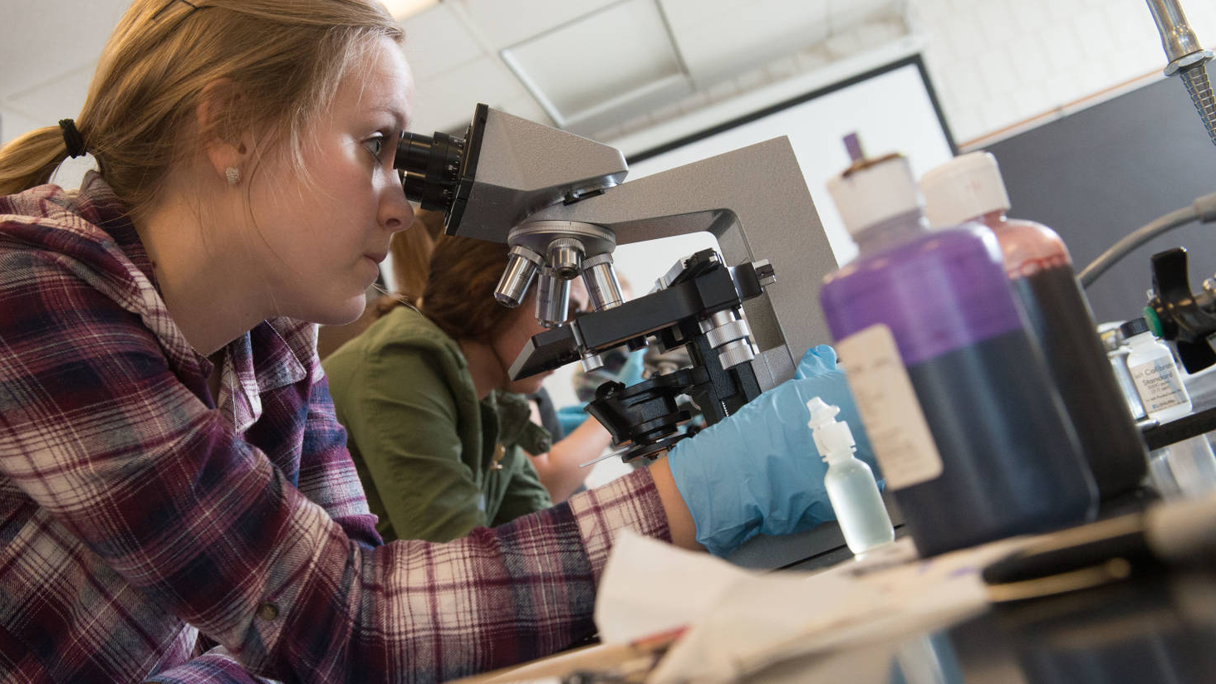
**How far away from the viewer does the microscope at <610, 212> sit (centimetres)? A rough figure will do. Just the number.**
85

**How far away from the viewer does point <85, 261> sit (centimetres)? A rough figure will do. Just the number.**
71

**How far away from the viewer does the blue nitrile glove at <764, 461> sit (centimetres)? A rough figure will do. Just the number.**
69

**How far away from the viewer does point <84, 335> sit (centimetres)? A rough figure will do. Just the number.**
67

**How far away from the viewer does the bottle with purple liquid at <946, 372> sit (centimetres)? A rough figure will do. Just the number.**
44

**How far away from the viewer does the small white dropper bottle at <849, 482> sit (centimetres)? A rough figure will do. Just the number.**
62

